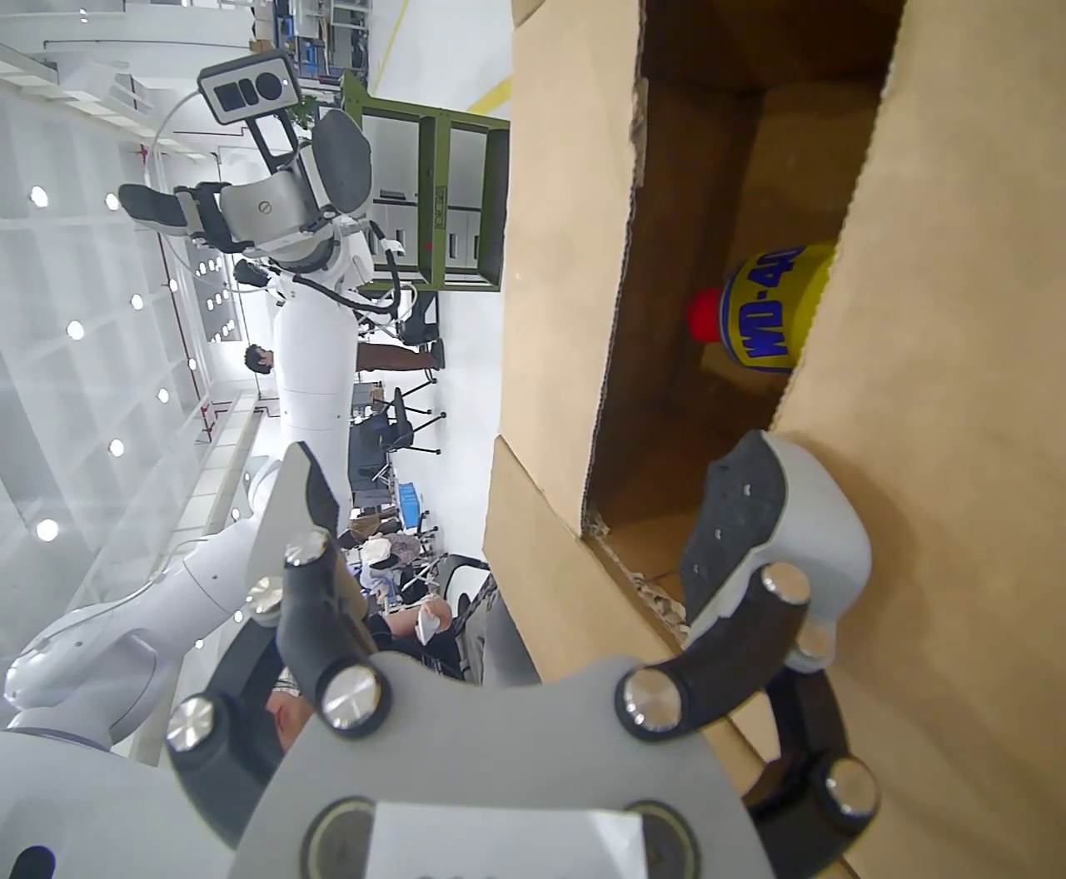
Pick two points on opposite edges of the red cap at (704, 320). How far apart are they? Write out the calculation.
Actual span ≈ 3.2 cm
Edge pixels: (704, 342), (705, 290)
Span in pixels = √((705 - 704)² + (342 - 290)²) = 52 px
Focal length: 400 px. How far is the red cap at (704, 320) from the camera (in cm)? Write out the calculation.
Depth = focal length × actual span / span in pixels = 400 × 3.2 / 52 = 24.6 cm
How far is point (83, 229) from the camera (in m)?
4.265
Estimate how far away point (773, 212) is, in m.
0.230
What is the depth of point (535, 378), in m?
0.213
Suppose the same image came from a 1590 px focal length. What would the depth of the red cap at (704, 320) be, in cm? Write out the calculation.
Depth = focal length × actual span / span in pixels = 1590 × 3.2 / 52 = 97.8 cm
